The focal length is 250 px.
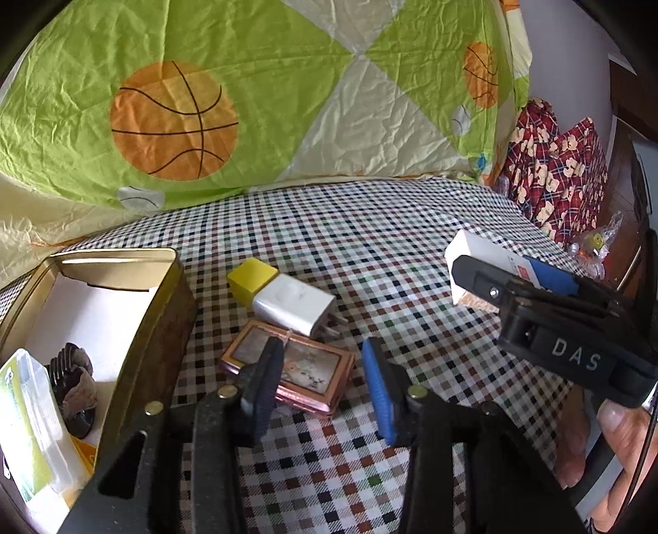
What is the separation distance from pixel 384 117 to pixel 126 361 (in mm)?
406

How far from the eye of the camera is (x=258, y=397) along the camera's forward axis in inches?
2.96

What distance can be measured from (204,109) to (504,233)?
446mm

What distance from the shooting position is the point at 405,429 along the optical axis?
65 mm

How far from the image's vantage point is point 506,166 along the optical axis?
1.663 feet

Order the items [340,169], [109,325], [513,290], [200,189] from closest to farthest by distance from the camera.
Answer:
[513,290] < [109,325] < [200,189] < [340,169]

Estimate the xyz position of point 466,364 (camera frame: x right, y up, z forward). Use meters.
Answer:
(0.105, -0.061, 0.153)

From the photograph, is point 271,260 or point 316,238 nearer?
point 271,260

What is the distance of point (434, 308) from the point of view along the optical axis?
0.194 meters

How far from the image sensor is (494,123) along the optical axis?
37.0 cm

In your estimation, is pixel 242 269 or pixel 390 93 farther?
pixel 390 93

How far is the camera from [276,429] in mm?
121

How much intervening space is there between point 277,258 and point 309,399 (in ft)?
0.473

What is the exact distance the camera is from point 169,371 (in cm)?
12.4

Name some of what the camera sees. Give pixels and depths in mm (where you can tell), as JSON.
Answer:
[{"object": "yellow cube", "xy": [251, 278], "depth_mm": 177}, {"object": "open gold tin", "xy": [136, 288], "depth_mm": 175}, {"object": "white plug adapter", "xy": [294, 306], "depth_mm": 163}, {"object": "pink tin", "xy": [288, 370]}]

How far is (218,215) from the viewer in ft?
0.958

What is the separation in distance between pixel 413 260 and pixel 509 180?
0.568 metres

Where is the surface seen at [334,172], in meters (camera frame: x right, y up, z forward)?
(0.020, 0.163, 0.354)
